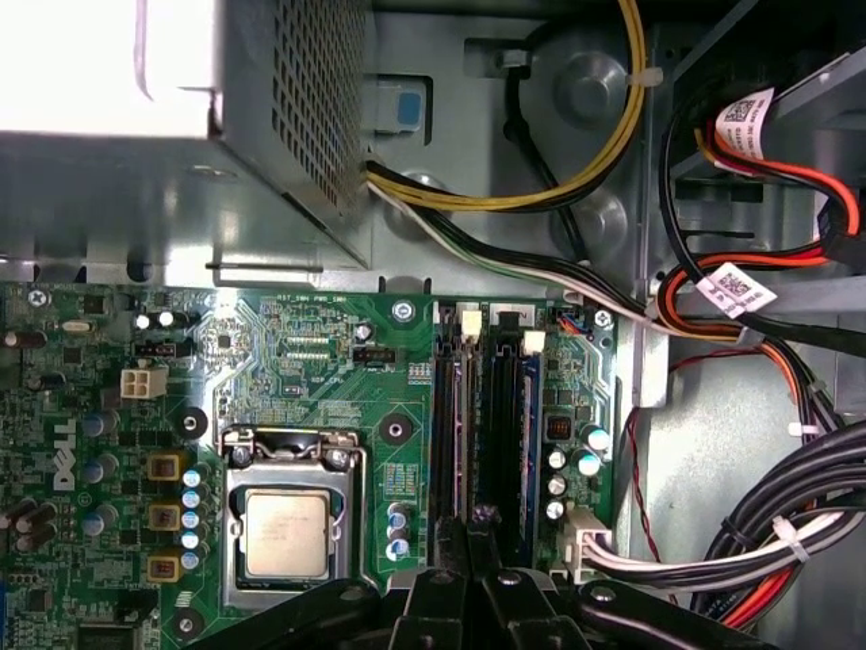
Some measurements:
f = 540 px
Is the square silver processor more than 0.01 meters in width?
Yes
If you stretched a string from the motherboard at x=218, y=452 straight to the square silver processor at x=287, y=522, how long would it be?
~0.035 meters
